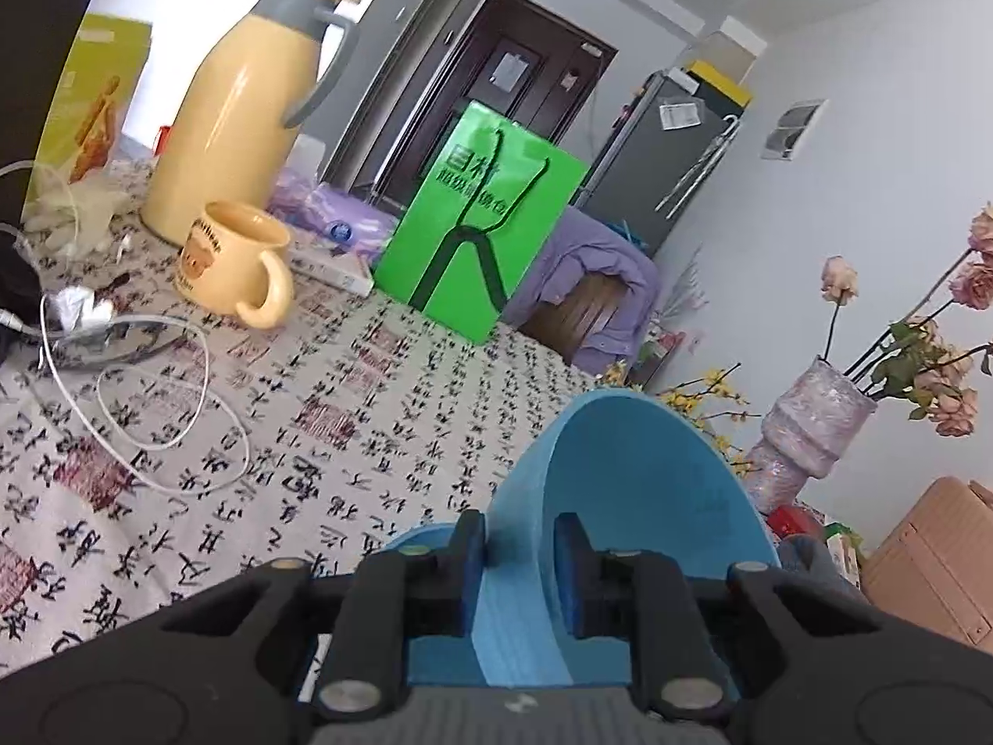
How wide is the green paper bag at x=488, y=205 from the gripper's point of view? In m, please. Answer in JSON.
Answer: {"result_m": 0.163}
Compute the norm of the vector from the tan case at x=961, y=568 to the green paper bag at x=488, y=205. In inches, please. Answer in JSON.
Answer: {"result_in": 30.2}
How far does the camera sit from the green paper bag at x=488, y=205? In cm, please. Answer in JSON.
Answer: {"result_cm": 68.5}
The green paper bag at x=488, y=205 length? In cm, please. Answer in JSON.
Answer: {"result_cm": 25.7}
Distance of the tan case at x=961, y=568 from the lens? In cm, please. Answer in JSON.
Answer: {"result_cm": 56.9}
